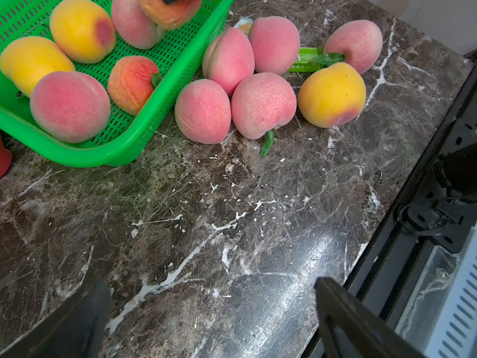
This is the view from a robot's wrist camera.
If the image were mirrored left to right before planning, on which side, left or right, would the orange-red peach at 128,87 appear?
right
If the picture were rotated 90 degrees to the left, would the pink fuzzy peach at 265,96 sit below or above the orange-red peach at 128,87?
above
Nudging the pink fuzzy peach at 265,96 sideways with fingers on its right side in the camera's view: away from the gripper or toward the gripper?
toward the gripper
